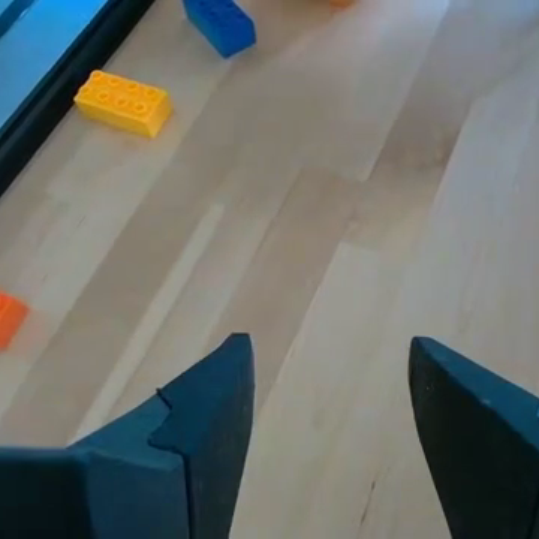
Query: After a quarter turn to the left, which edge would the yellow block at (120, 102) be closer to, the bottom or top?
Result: Bottom.
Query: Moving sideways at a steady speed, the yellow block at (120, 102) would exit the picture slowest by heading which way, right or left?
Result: Right.
